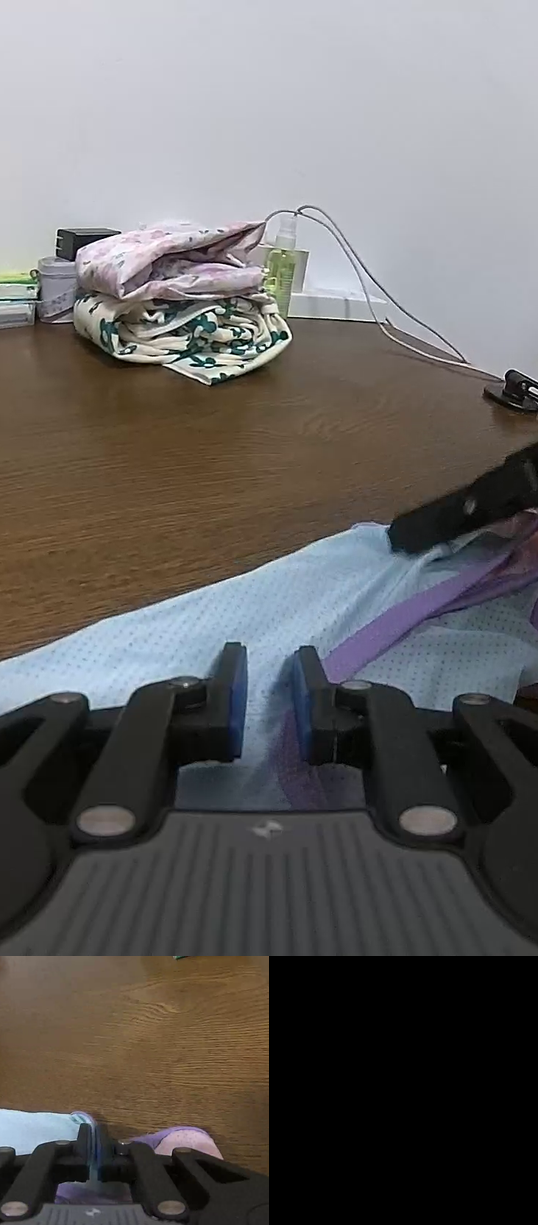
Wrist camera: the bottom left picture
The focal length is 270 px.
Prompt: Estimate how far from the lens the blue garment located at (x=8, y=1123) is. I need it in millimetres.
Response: ~194 millimetres

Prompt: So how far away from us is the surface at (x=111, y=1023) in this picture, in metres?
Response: ~0.242 metres

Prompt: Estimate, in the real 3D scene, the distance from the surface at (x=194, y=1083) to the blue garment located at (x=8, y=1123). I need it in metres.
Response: ~0.144 metres

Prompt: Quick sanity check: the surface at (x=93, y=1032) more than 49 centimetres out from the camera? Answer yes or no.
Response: No

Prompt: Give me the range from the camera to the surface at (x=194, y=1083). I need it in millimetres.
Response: ~181 millimetres

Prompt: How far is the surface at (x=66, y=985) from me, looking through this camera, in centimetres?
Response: ~31.7 centimetres

